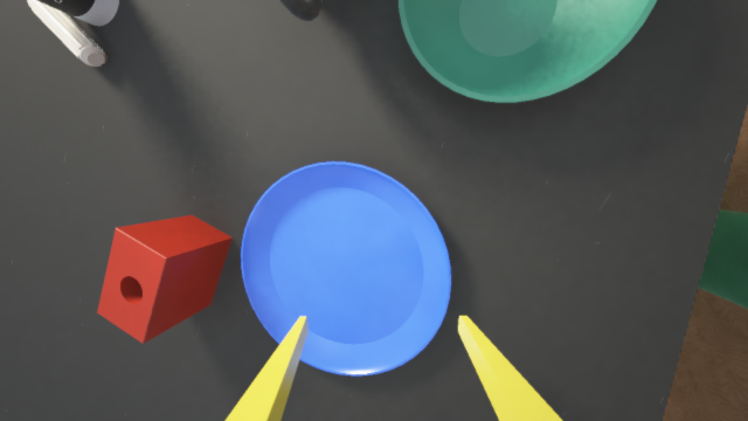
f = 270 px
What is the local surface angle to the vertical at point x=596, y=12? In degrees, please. 49°.
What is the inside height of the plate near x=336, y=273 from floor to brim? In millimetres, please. 12 mm.
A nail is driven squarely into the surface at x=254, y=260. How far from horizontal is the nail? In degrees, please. 57°.
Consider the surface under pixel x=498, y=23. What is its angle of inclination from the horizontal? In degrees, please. 0°.
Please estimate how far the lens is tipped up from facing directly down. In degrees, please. 15°.
